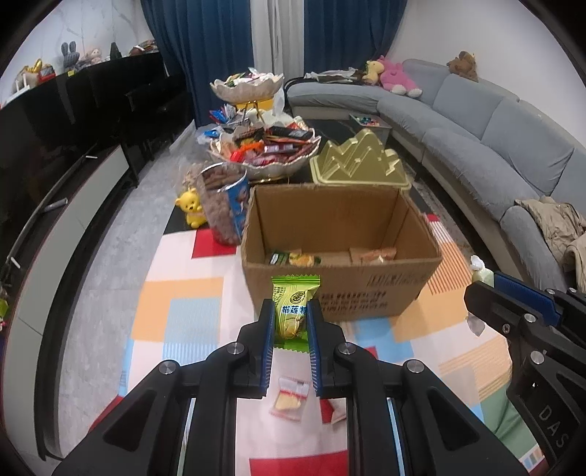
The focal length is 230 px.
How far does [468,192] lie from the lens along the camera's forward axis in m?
0.788

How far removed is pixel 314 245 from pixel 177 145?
1.271ft

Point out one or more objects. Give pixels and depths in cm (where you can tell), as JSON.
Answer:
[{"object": "green snack packet", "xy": [293, 308], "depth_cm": 11.7}, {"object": "grey sofa", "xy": [495, 147]}, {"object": "open cardboard box", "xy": [341, 290], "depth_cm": 25.1}, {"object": "dark TV cabinet", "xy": [74, 154]}, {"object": "clear yellow packet", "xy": [290, 398]}, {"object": "gold mountain-shaped lid", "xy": [358, 162], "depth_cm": 38.4}]

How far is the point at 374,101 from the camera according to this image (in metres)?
1.490

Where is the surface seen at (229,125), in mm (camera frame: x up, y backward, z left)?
(479, -753, 237)

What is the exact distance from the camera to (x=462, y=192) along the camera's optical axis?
0.856m

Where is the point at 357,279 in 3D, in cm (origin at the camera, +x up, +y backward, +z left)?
(-3.2, -23.4, -7.2)

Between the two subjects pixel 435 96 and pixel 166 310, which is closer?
pixel 166 310

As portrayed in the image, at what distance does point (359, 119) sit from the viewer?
1.586 m

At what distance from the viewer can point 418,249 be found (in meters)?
0.275

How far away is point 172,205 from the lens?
1205mm

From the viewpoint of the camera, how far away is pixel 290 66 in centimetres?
185.8

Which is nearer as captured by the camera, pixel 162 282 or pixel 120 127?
pixel 162 282

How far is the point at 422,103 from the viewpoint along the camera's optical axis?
1.518 meters

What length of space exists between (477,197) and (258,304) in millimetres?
1015

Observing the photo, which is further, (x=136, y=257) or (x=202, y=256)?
(x=136, y=257)

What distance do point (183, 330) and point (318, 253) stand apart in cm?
27.5

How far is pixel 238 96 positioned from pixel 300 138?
18.6 cm
